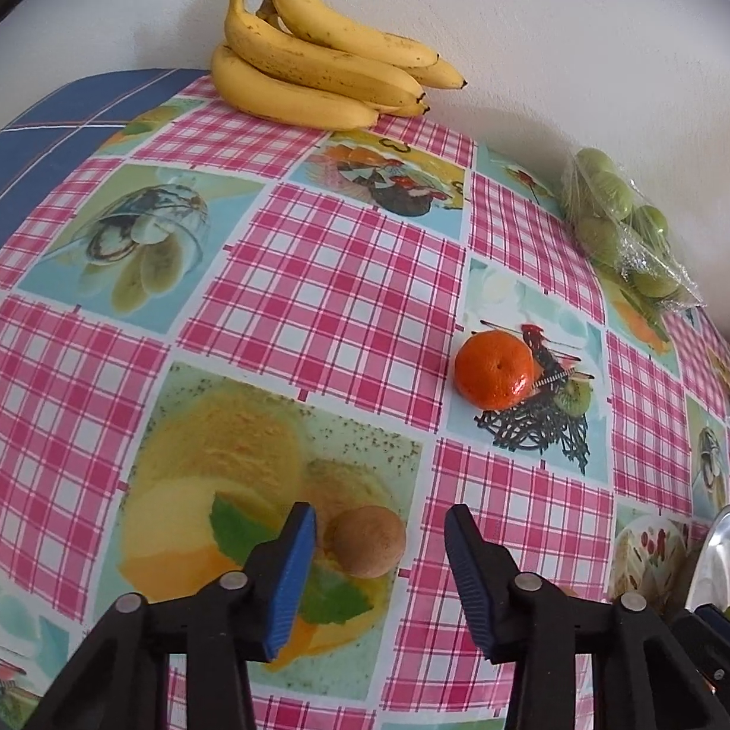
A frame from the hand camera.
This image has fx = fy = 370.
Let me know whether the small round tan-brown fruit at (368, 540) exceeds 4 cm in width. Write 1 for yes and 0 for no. 0
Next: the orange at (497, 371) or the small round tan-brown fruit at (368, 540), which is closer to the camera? Looks like the small round tan-brown fruit.
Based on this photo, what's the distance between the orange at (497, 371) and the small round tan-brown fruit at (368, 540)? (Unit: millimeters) That's roughly 88 mm.
